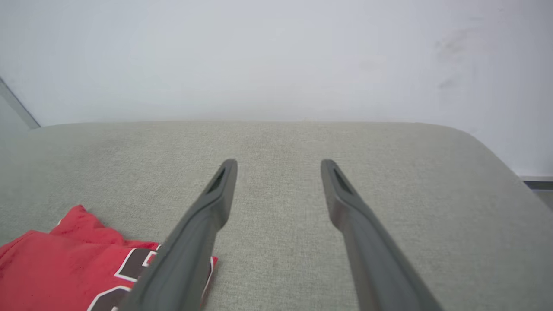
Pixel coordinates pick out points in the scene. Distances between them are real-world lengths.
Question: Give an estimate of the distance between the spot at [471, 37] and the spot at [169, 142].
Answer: approx. 68 centimetres

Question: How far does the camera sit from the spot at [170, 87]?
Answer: approx. 62 centimetres

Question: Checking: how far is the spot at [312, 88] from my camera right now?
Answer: approx. 57 centimetres

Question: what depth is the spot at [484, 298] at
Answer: approx. 18 centimetres

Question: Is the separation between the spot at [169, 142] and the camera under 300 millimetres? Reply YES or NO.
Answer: NO

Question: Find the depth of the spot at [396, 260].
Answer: approx. 6 centimetres

